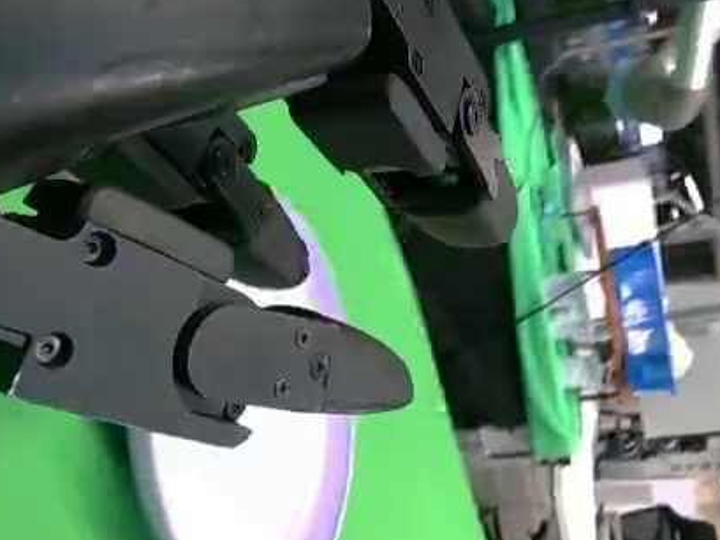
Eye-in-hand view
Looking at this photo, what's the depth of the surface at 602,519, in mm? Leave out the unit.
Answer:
2807
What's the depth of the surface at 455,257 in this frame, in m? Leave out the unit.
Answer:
1.004
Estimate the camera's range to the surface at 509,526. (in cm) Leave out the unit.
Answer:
313.3
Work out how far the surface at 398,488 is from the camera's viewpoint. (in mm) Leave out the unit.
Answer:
545
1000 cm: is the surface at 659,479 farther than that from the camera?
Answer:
no
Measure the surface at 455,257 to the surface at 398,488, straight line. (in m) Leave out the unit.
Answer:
0.508
